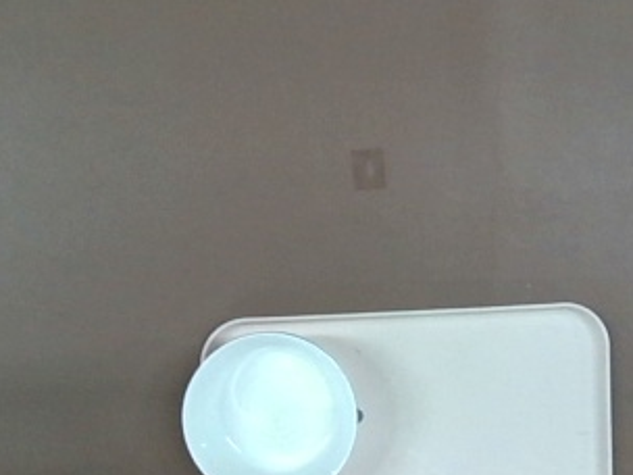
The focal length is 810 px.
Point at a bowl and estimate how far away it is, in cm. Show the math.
Location: (269, 401)
Edges: (182, 418), (357, 418)
Span in pixels = 357 - 182 = 175 px
Real span ≈ 12.1 cm
Depth = focal length * real span / span in pixels = 810 * 12.1 / 175 = 56.0 cm
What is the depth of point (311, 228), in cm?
60.1
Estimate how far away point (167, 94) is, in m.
0.588
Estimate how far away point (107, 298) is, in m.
0.598
